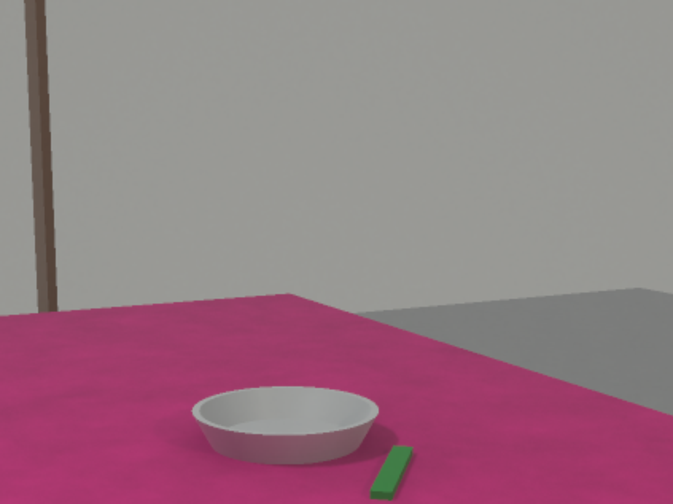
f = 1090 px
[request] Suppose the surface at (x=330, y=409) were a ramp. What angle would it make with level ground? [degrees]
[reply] around 62°
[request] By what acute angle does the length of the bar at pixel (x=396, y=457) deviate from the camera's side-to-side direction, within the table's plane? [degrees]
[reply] around 78°
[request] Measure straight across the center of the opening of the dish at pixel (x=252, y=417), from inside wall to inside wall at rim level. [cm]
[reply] around 10 cm
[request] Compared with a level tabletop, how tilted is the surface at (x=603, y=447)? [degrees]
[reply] around 0°
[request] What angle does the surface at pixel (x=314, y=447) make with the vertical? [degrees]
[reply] around 28°
